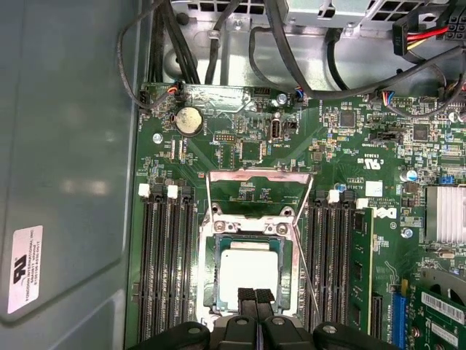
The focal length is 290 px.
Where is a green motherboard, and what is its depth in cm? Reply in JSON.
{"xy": [337, 176], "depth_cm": 22.2}
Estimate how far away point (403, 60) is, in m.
0.240
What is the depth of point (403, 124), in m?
0.224
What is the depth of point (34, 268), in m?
0.115
